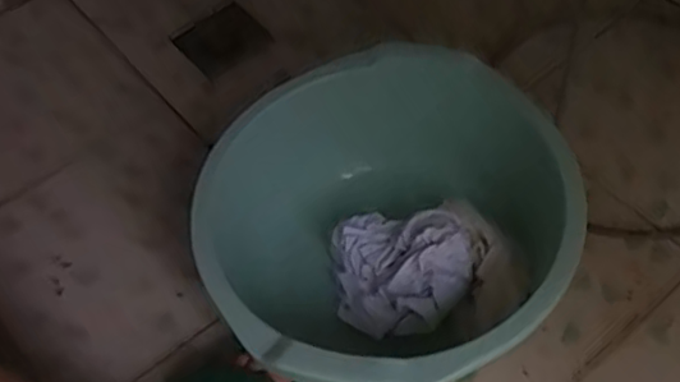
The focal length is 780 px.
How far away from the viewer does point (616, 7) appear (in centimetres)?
102.7

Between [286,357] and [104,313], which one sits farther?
[104,313]

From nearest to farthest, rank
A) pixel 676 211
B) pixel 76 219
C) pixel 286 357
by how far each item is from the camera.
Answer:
pixel 286 357 < pixel 676 211 < pixel 76 219

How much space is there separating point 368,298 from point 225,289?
0.490ft

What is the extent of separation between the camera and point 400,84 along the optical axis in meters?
0.842

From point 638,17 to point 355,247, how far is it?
1.719 feet

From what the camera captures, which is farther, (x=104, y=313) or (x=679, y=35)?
(x=679, y=35)

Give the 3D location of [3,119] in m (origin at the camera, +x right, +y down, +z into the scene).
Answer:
(-0.418, -0.089, 0.999)

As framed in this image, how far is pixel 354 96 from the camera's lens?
2.745 feet

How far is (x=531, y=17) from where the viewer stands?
3.397ft

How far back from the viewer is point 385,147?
86.5cm

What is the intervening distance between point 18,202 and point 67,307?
17.3 cm

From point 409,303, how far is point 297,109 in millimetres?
233

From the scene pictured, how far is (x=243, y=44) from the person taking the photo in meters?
1.139

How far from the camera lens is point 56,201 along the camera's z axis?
0.965 m

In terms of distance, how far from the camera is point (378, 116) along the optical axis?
0.852 meters

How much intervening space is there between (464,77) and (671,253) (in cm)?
29.7

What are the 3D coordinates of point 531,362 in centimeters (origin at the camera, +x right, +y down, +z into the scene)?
(19.3, 17.3, 76.8)

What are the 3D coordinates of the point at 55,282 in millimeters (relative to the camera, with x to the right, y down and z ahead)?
(-316, 103, 884)

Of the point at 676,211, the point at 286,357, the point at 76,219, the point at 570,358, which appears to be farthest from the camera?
the point at 76,219

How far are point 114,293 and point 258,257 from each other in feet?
0.574

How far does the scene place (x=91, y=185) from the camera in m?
0.980

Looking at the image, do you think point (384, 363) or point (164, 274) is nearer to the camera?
point (384, 363)
